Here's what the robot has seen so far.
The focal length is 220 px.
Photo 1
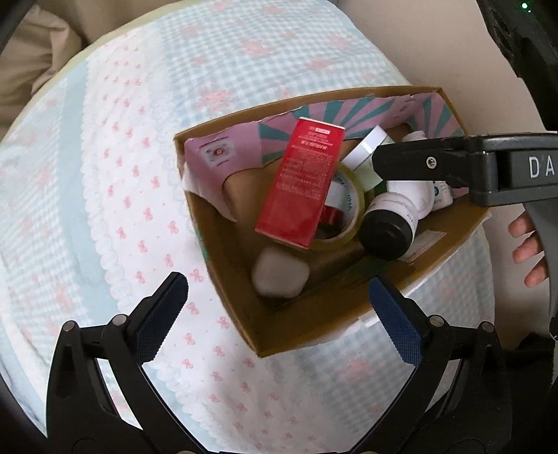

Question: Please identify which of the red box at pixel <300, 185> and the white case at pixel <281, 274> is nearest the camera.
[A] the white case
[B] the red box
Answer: B

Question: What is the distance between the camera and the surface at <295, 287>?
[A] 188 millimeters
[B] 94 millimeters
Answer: A

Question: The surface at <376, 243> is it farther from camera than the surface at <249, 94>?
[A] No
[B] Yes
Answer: A

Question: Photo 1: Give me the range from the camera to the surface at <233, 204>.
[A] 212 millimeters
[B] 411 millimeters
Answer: A

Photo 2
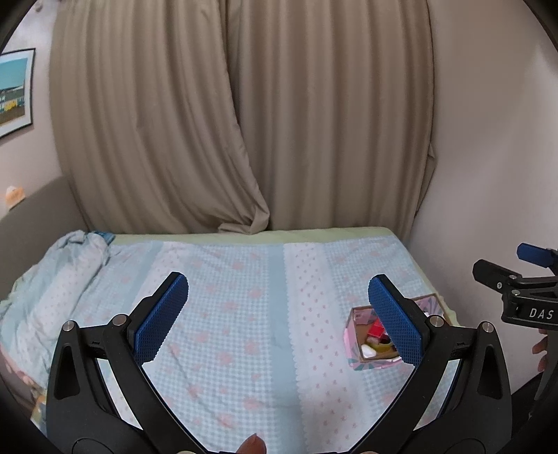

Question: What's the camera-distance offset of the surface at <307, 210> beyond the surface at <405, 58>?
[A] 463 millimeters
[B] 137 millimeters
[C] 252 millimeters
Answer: A

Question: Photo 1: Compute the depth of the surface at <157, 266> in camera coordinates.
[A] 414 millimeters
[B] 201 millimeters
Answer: B

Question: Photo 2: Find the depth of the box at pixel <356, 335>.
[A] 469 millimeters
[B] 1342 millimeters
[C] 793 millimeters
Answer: A

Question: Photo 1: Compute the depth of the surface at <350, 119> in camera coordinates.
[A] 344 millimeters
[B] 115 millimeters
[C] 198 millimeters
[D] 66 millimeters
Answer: C

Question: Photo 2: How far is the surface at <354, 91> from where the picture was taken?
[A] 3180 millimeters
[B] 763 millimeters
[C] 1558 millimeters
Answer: B

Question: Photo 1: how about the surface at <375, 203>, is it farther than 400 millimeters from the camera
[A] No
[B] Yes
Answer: A

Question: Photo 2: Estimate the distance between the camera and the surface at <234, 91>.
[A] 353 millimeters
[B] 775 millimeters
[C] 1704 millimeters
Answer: B

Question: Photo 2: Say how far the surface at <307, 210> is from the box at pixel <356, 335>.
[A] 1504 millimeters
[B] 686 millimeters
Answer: B

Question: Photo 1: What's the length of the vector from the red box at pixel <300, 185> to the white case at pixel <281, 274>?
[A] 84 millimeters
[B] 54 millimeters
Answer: A

